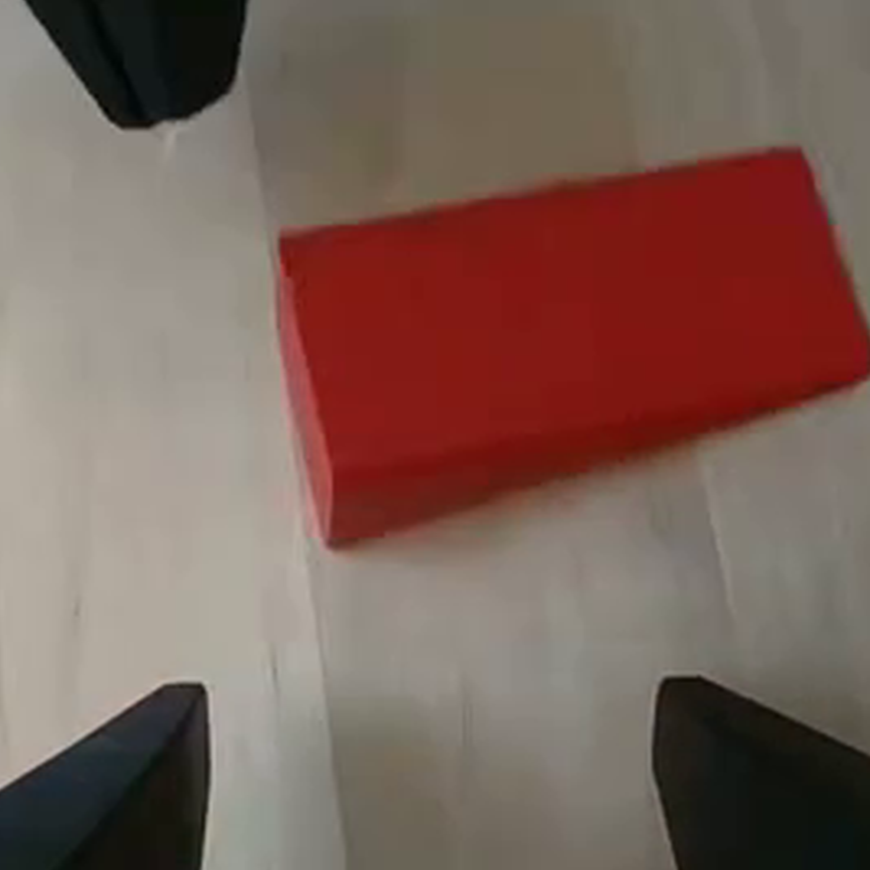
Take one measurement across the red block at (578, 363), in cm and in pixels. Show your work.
Actual size ≈ 3.1 cm
Endpoints: (540, 189), (601, 463)
Apparent size = √((601 - 540)² + (463 - 189)²) = 281 px
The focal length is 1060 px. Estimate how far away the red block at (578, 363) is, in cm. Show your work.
Depth = focal length × actual size / apparent size = 1060 × 3.1 / 281 = 11.7 cm
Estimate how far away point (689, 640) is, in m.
0.115
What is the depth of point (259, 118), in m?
0.144
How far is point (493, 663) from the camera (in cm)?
12.2
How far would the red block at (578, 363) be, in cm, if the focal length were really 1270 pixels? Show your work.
Depth = focal length × actual size / apparent size = 1270 × 3.1 / 281 = 14.0 cm
